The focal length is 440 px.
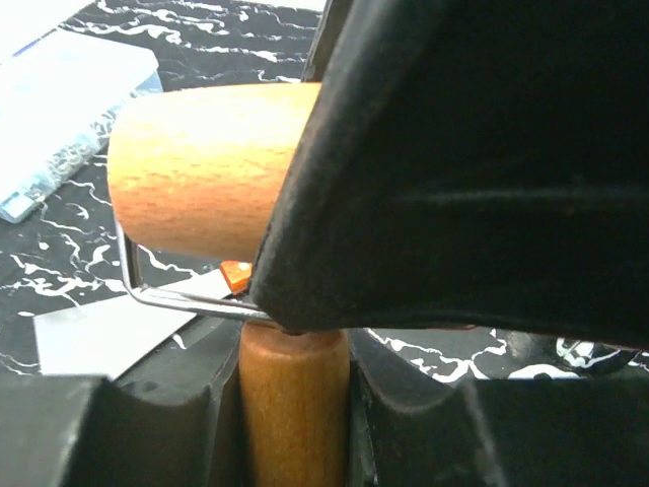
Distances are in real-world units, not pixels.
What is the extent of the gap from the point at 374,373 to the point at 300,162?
45mm

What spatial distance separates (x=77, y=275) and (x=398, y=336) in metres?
0.225

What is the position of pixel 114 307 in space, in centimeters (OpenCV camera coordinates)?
(-14.0, 4.3, 28.2)

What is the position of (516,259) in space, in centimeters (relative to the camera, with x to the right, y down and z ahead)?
(2.2, 0.2, 5.1)

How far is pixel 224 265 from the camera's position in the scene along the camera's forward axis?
0.941 feet

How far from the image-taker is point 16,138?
349mm

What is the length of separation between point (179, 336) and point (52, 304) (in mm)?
98

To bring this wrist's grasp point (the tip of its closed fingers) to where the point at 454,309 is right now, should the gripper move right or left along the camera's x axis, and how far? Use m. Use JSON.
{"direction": "right", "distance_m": 0.029}

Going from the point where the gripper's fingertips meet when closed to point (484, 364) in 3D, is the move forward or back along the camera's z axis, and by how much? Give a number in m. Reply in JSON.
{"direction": "forward", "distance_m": 0.108}

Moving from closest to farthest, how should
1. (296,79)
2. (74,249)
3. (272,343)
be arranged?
(272,343) → (74,249) → (296,79)

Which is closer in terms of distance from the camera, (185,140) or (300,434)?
(185,140)

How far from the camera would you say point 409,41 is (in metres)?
0.033

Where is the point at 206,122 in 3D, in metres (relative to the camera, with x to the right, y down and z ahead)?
(-0.018, -0.018, 0.065)

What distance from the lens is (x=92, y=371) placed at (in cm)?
25.5

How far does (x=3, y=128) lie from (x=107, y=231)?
5.72 inches

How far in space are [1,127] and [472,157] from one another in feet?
1.447

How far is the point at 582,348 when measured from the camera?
0.845 feet

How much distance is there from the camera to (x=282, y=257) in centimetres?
6.1

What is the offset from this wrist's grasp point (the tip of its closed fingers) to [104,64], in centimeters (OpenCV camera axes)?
(-19.7, -18.9, 25.4)

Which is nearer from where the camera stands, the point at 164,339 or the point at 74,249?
the point at 164,339

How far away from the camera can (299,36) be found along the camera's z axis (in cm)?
49.8

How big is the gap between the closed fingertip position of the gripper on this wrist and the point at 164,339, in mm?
153

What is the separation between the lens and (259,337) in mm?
84

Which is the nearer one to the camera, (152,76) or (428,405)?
(428,405)

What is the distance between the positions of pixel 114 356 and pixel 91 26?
0.468m

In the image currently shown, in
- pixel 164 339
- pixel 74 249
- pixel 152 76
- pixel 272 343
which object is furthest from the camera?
pixel 152 76

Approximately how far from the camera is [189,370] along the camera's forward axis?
7.8 cm
